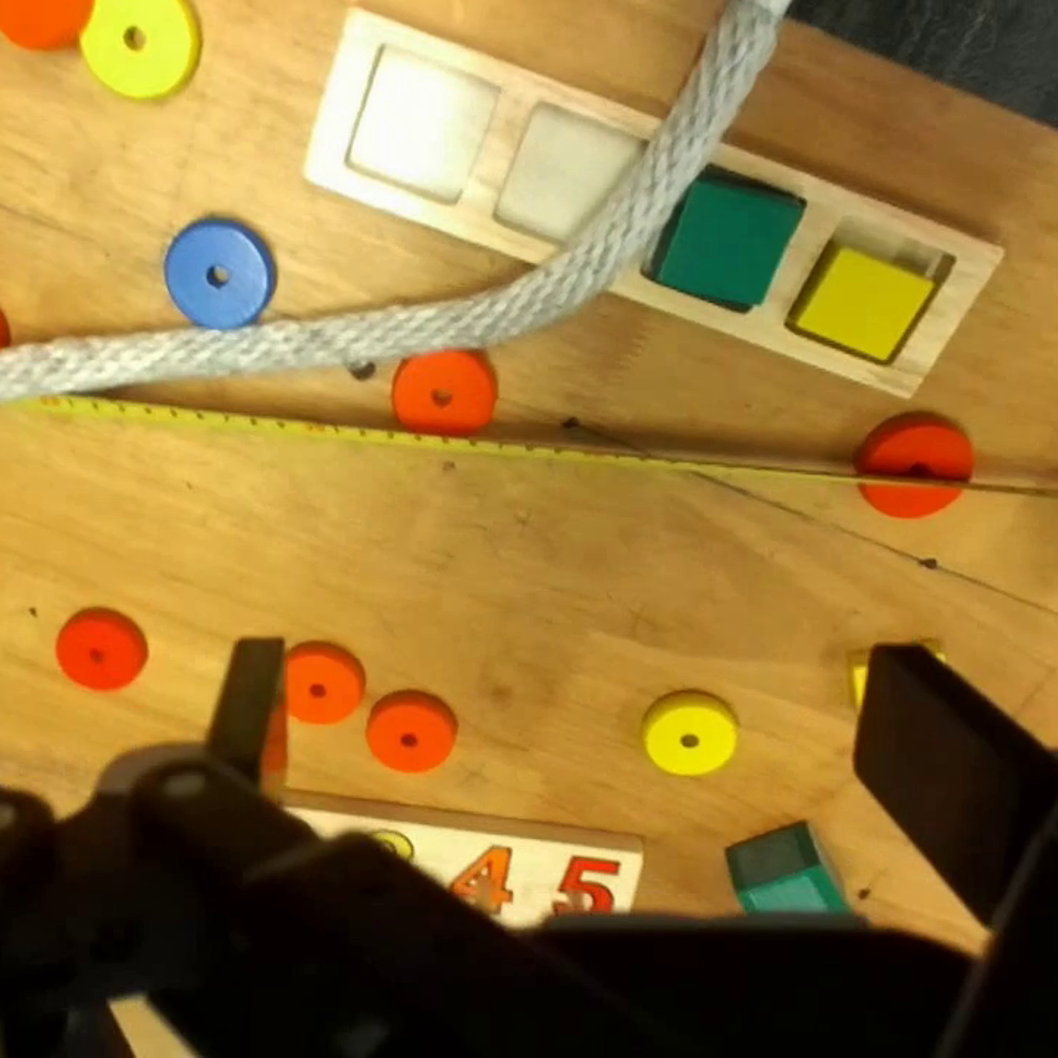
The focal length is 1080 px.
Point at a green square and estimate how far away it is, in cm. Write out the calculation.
Position in the image: (726, 238)
Edges: (672, 216), (780, 262)
Size in pixels = √((780 - 672)² + (262 - 216)²) = 117 px
Actual size ≈ 3.6 cm
Depth = focal length × actual size / size in pixels = 1080 × 3.6 / 117 = 33.2 cm
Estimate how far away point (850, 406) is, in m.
0.37
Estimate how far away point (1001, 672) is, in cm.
41.7
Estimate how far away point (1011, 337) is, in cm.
35.7
